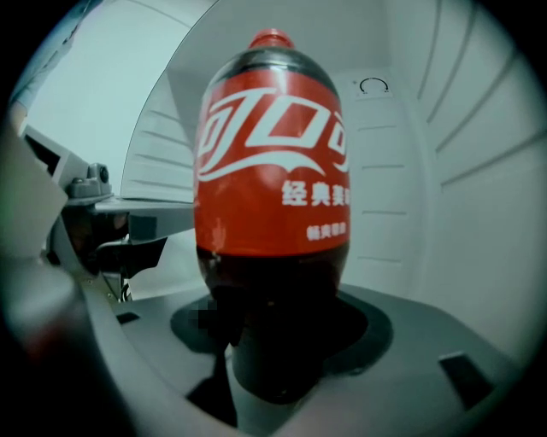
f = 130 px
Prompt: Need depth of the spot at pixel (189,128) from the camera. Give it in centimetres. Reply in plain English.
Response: Relative to the camera, the spot at pixel (189,128) sits at a depth of 18.4 centimetres.

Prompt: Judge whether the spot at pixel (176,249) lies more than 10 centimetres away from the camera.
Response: yes

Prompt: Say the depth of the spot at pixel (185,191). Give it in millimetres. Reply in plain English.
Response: Looking through the camera, the spot at pixel (185,191) is about 200 millimetres away.

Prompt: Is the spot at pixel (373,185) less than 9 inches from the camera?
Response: yes

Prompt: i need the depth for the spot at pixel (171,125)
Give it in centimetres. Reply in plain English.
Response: The distance between the lens and the spot at pixel (171,125) is 15.6 centimetres.

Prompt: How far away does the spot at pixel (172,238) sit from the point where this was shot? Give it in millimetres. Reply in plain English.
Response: From the lens, the spot at pixel (172,238) is about 183 millimetres away.

